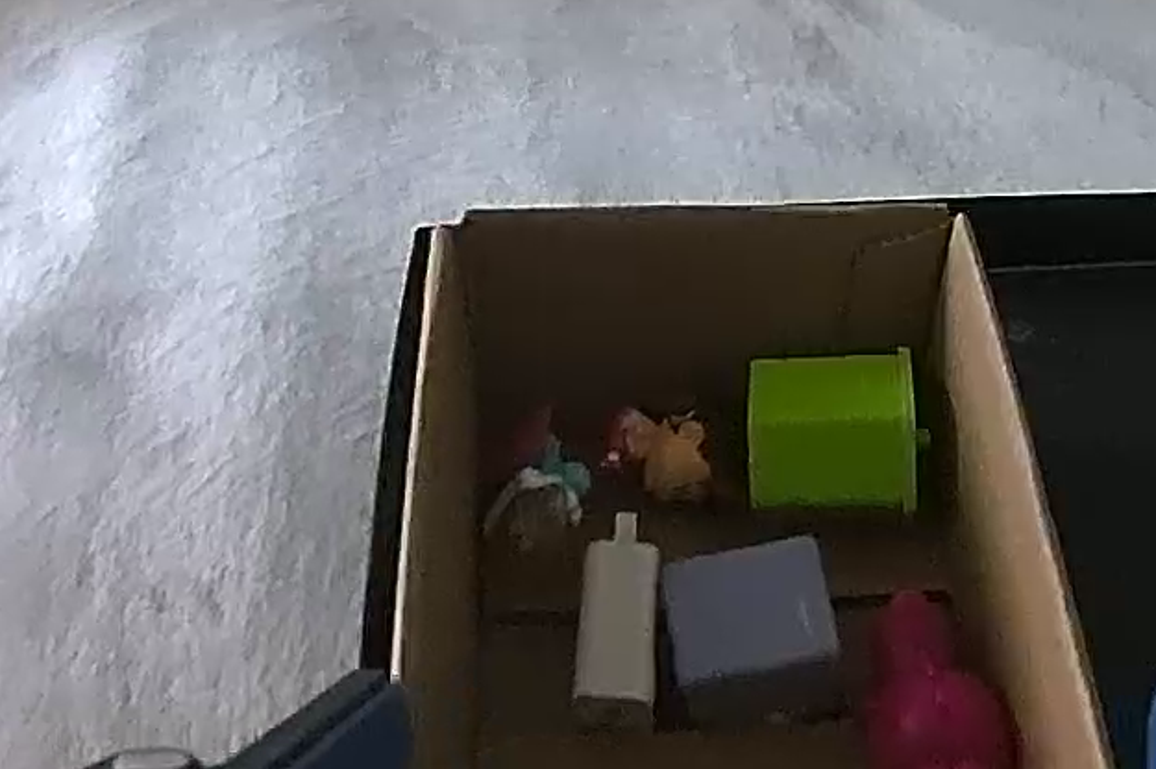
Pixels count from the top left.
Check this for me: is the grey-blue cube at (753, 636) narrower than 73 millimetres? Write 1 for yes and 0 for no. 1
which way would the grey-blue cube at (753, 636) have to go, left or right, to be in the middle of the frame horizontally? left
